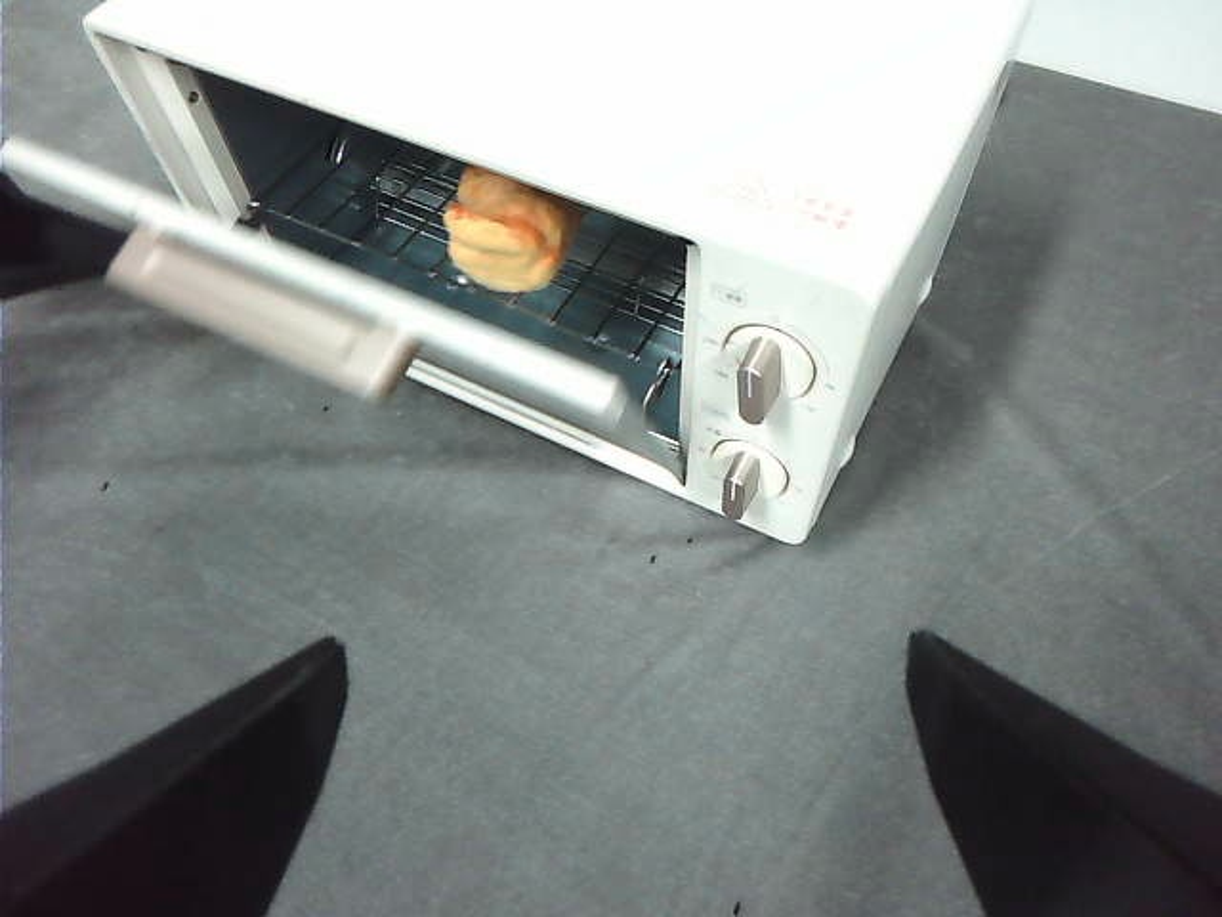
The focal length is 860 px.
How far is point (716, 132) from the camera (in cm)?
31.6
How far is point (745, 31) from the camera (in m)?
0.350
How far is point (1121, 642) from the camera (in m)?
0.422
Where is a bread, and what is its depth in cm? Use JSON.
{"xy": [510, 230], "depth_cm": 37.4}
